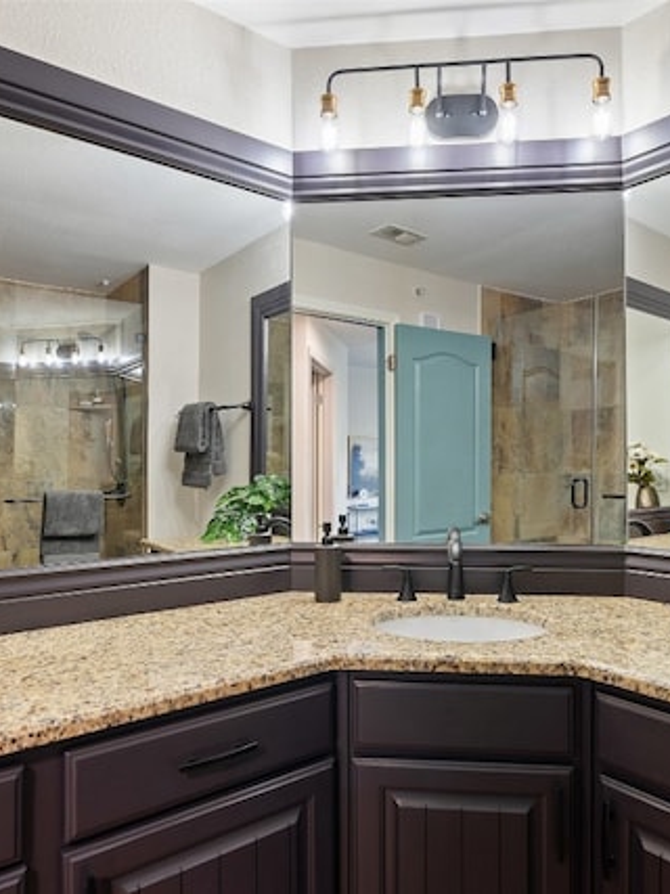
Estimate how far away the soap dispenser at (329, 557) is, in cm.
202.9
